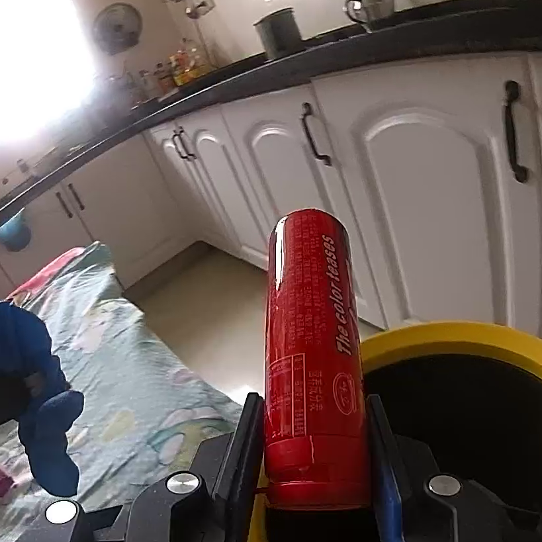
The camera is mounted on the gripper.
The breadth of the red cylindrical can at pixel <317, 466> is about 2.6 cm.
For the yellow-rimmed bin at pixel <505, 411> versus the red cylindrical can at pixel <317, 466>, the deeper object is the yellow-rimmed bin.
